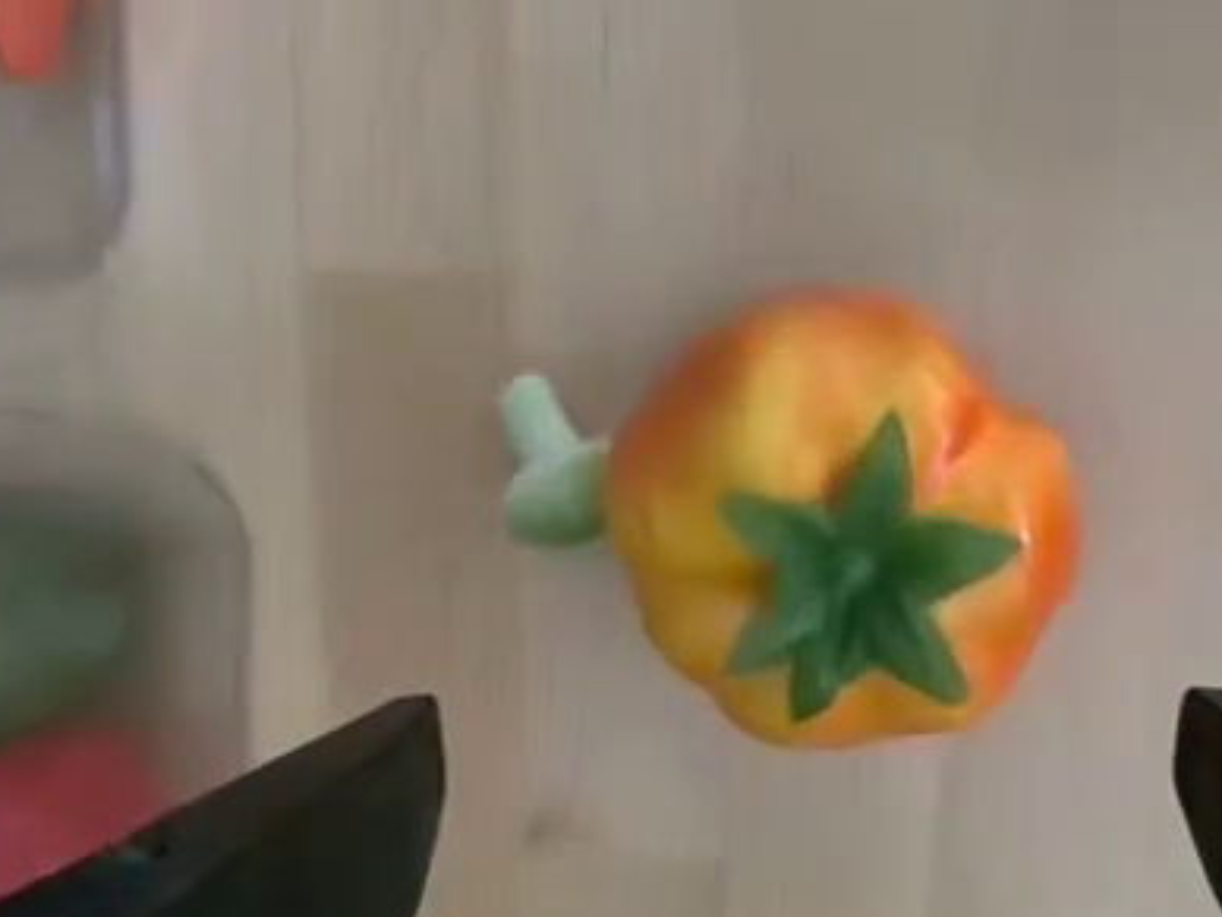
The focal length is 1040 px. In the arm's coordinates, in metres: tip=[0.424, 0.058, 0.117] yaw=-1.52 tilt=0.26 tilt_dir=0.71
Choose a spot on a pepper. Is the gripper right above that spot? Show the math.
Pepper: at (836, 499)
Where the gripper would land: (837, 639)
Offset right in the picture ≈ -0.001 m
Offset up in the picture ≈ 0.022 m
Picture right, in the arm's axes = (cos(yaw), sin(yaw)) = (cos(-1.52), sin(-1.52)) = (0.051, -0.999)
Picture up, in the arm's axes = (-sin(yaw), cos(yaw)) = (0.999, 0.051)
Move = offset right × picture right + offset up × picture up = -0.001 × (0.051, -0.999) + 0.022 × (0.999, 0.051) = (0.022, 0.002) m
Goal = tip + move = (0.424, 0.058) + (0.022, 0.002) = (0.446, 0.060) m
Length of the move = √(0.022² + 0.002²) = 0.022 m
Lined up (within 0.02 m)? 0.022 ≥ 0.02, so no
